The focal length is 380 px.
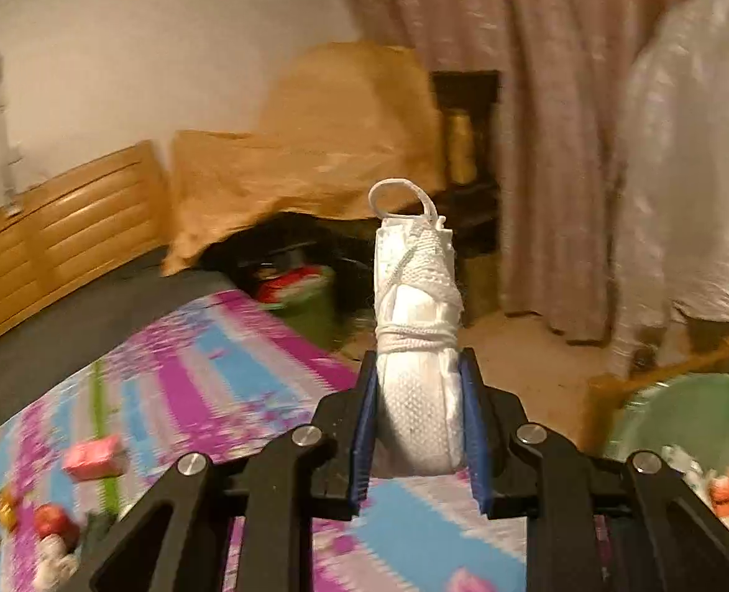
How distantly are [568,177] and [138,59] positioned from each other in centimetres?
201.9

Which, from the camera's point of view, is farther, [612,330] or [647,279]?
[612,330]

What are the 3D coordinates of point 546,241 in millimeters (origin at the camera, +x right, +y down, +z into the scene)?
(628, -187, 1203)

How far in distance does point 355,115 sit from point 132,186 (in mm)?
1118

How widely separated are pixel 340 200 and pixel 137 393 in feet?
3.247

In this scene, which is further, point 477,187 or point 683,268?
point 477,187

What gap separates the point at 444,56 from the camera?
4.628 ft

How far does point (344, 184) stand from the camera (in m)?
1.410

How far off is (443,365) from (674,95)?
0.872m

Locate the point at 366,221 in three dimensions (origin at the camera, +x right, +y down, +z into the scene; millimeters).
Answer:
(8, -304, 1543)

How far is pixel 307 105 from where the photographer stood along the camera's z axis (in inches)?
62.14

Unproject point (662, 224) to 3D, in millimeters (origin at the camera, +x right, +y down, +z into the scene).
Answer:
(677, -157, 666)

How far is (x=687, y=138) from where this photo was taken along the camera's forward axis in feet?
1.603

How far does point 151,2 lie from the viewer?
1.295m

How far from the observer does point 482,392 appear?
0.292ft

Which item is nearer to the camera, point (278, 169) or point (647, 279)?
point (647, 279)

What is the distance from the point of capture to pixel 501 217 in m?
1.285

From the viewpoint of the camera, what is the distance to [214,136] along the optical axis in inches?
59.64

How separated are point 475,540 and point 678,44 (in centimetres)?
95.5

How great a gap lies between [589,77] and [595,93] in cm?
5.5

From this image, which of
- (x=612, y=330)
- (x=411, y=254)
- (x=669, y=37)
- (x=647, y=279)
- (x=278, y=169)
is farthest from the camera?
(x=278, y=169)

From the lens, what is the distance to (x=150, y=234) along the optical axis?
1625 mm

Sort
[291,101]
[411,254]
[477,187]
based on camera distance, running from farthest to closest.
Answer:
[291,101], [477,187], [411,254]
